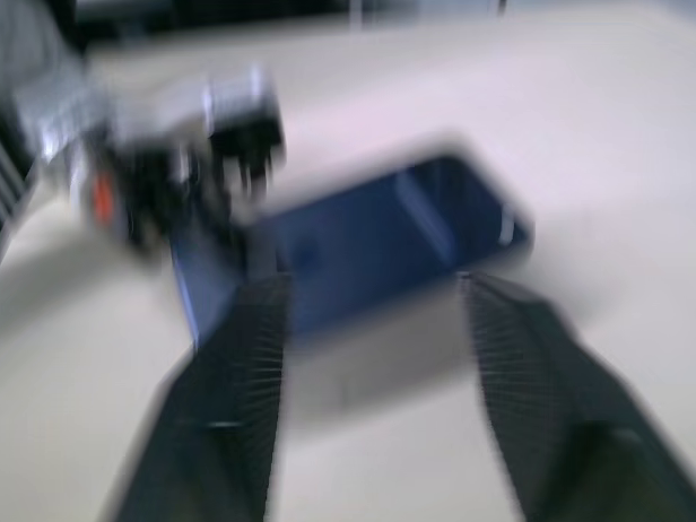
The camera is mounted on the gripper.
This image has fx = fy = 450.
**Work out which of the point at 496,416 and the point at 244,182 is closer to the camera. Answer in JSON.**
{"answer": "point at 496,416"}

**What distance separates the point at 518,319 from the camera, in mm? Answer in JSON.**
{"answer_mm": 76}

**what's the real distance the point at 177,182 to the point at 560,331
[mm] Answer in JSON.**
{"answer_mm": 203}

